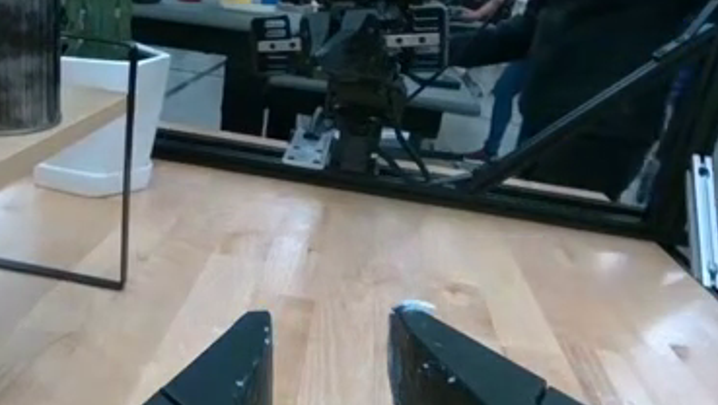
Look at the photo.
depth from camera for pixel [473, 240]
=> 26.6 in.
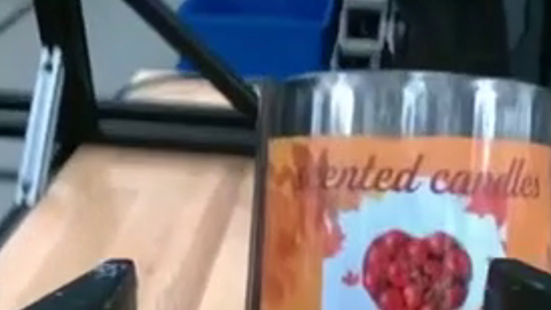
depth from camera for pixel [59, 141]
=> 26.9 in.
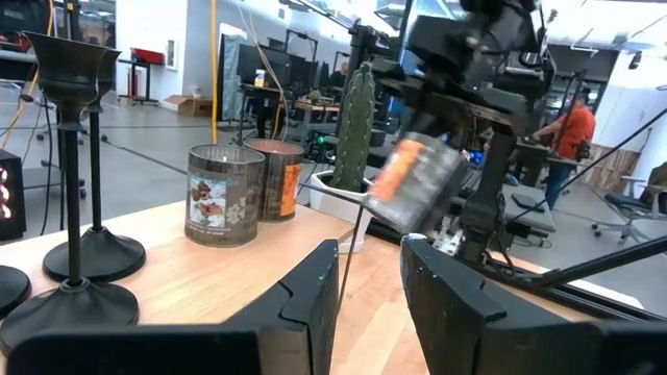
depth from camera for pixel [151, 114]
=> 213.8 in.
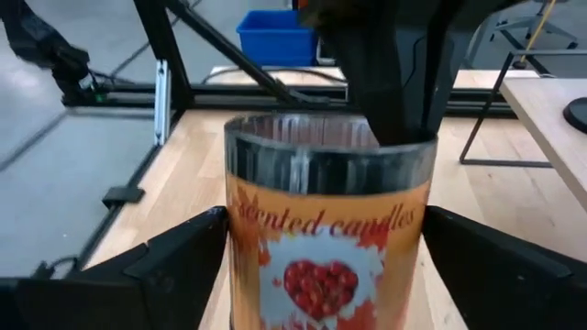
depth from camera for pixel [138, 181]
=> 19.1 in.
